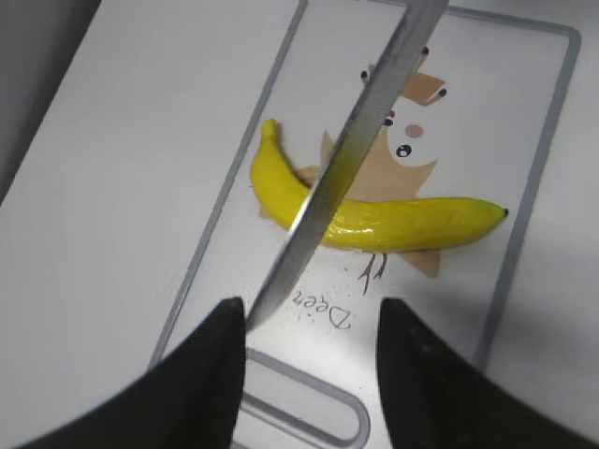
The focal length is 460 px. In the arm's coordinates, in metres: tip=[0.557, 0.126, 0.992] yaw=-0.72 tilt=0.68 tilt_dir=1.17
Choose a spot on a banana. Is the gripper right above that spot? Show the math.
Banana: pixel (429, 224)
Where the gripper would land: (381, 341)
Offset right in the image ≈ 0.036 m
Offset up in the image ≈ 0.073 m
Image right, in the arm's axes = (cos(yaw), sin(yaw)) = (cos(-0.72), sin(-0.72)) = (0.752, -0.659)
Image up, in the arm's axes = (-sin(yaw), cos(yaw)) = (0.659, 0.752)
Move = offset right * image right + offset up * image up = 0.036 * (0.752, -0.659) + 0.073 * (0.659, 0.752) = (0.075, 0.031) m
Target = tip + move = (0.557, 0.126) + (0.075, 0.031) = (0.632, 0.157) m
Distance to move = sqrt(0.075^2 + 0.031^2) = 0.081 m
Lined up (within 0.02 m)? 0.081 >= 0.02, so no
